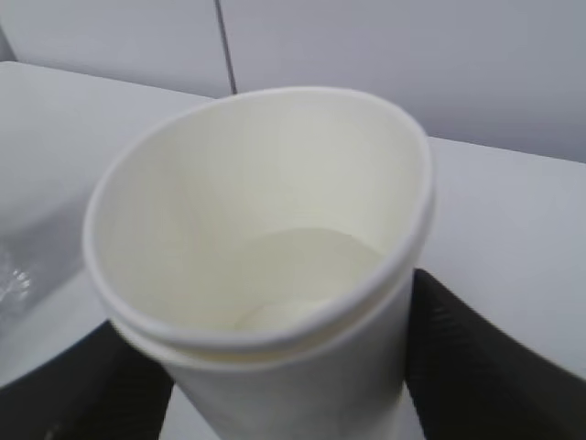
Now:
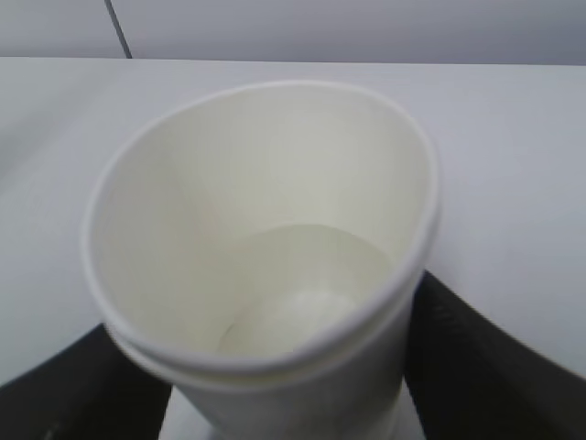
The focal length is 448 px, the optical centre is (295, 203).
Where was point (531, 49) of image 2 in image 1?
out of view
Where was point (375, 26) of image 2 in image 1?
[462, 101]
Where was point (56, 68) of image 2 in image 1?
[162, 102]
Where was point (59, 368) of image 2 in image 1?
on the gripper
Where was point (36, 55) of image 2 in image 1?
[142, 84]
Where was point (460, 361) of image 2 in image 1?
on the gripper
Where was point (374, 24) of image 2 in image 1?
[461, 100]
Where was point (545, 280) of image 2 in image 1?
out of view
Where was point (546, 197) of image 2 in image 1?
out of view
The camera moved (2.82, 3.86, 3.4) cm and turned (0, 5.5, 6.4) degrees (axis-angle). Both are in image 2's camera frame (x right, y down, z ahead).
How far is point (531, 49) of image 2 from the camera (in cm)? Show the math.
Match in image 1: out of view, so can't triangulate
Depth by eye ≈ 31.2 cm
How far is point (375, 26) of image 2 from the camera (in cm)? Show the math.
Match in image 1: (462, 101)
Lens distortion: small
Corrected for the turn = (462, 101) rotated by (0, -5.5, -6.4) degrees = (403, 89)
Disparity in y = 89 - 26 = 63 px
Pixels from centre = 89 - 203 = -114 px
Depth = (focal length * move down - pixels from centre * move ahead) / disparity = (448 * 3.86 - (-114) * 3.4) / 63 = (1729.28 - (-387.6)) / 63 = 2116.88 / 63 = 33.6 cm
